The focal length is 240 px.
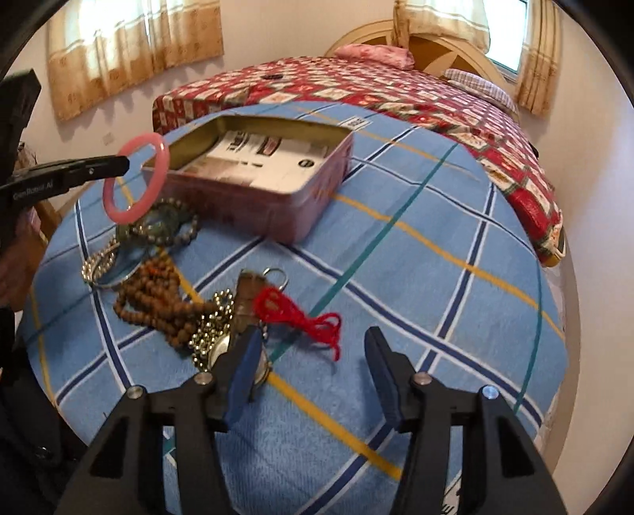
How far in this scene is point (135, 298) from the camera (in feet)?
0.467

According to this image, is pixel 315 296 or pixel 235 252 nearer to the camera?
pixel 315 296

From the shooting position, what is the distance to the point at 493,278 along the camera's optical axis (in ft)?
0.520

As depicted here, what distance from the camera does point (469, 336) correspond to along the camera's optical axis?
0.433ft

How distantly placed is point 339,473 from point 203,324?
113 millimetres

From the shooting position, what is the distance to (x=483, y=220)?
0.660ft

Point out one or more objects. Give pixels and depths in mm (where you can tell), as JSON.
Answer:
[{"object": "tin", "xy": [324, 186], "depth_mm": 198}, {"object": "red cord", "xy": [304, 317]}]

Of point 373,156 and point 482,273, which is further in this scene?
point 373,156

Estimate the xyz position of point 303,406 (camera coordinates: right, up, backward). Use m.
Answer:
(-0.003, -0.073, -0.115)

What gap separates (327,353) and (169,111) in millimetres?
1179

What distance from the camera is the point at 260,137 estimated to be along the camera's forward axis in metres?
0.291

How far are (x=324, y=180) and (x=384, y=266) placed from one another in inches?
3.39

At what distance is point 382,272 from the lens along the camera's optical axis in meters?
0.171

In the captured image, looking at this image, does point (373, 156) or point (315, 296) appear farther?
point (373, 156)

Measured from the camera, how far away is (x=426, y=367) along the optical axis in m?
0.125

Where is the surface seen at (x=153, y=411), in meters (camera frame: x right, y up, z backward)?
(-0.054, -0.049, -0.060)

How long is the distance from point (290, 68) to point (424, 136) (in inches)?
40.95

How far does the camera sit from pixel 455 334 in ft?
0.445
